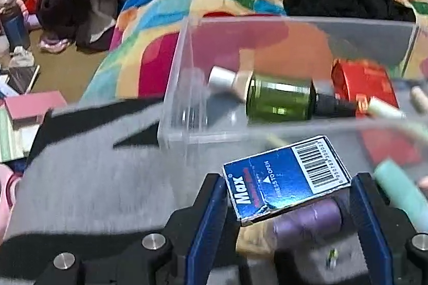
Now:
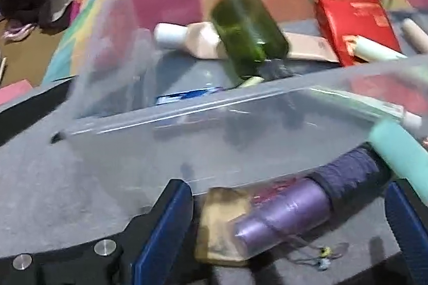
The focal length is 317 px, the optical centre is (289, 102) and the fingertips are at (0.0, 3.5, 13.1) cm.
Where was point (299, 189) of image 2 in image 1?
[321, 203]
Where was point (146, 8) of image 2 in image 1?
[201, 52]
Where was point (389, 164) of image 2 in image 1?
[387, 194]
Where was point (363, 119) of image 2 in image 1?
[370, 160]
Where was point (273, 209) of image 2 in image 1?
[301, 216]
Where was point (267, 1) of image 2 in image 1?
[299, 61]
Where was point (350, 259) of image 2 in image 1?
[352, 263]
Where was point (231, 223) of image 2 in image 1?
[266, 224]
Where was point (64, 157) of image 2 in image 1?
[124, 160]
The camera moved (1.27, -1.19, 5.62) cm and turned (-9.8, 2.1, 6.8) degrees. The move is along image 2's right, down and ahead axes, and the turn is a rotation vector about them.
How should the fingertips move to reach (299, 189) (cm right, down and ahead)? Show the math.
Match in image 1: (321, 203)
Lens distortion: too large to triangulate
Depth ≈ 14.1 cm
Right of the camera = (x - centre x) · depth / focal length = (299 - 289) · 14.1 / 317 = 0.4 cm
Down from the camera = (y - centre y) · depth / focal length = (189 - 102) · 14.1 / 317 = 3.9 cm
From the fingertips = (right, down, depth) - fingertips = (0.4, 3.9, 14.1) - (0.0, 3.5, 13.1) = (0.4, 0.4, 1.0) cm
Is that point where the fingertips would close? maybe
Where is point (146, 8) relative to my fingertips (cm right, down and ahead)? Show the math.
Match in image 1: (201, 52)
Lens distortion: too large to triangulate
Depth ≈ 23.0 cm
Right of the camera ≈ -11.6 cm
Down from the camera ≈ -7.5 cm
From the fingertips = (right, down, depth) - fingertips = (-11.6, -7.5, 23.0) - (0.0, 3.5, 13.1) = (-11.6, -11.0, 9.9) cm
Is that point where the fingertips would close? no
